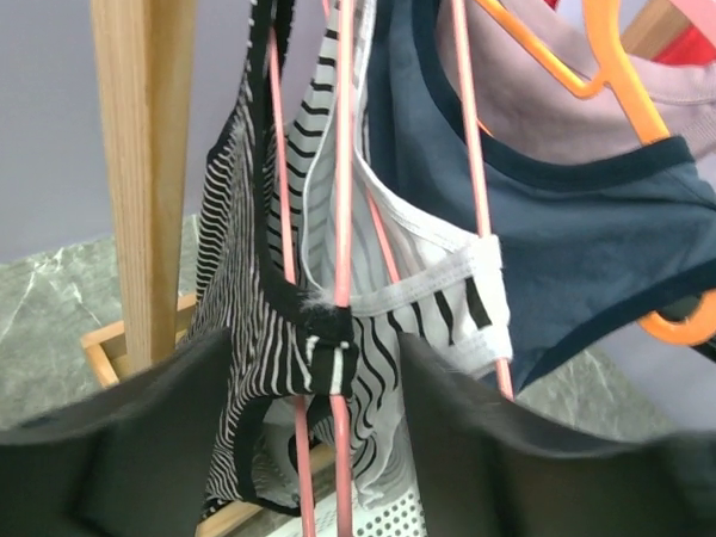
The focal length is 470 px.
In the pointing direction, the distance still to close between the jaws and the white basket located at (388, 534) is 2.8 centimeters.
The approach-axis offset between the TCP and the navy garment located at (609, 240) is 10.0 centimeters.
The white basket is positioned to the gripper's right.
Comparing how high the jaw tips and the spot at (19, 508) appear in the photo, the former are higher.
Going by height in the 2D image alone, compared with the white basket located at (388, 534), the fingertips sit higher.
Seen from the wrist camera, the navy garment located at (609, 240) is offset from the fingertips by 15.5 centimeters to the right.
